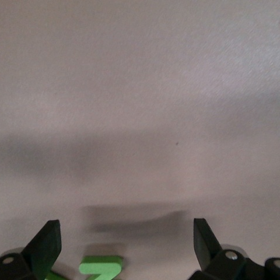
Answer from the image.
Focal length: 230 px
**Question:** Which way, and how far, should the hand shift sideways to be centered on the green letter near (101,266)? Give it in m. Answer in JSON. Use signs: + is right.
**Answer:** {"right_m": -0.02}

